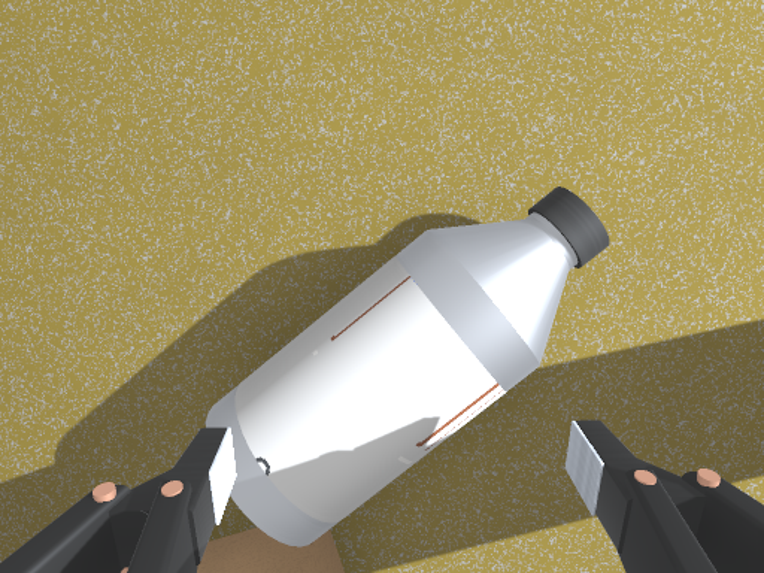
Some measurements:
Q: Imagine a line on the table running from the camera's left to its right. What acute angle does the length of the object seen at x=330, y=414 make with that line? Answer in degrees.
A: About 39 degrees.
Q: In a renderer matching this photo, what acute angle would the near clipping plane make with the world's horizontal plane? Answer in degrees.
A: About 5 degrees.
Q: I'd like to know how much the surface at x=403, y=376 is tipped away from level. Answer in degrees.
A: About 3 degrees.
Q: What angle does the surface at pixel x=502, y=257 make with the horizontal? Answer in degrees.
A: About 41 degrees.
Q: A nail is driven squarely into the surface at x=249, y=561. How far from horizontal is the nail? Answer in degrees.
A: About 0 degrees.
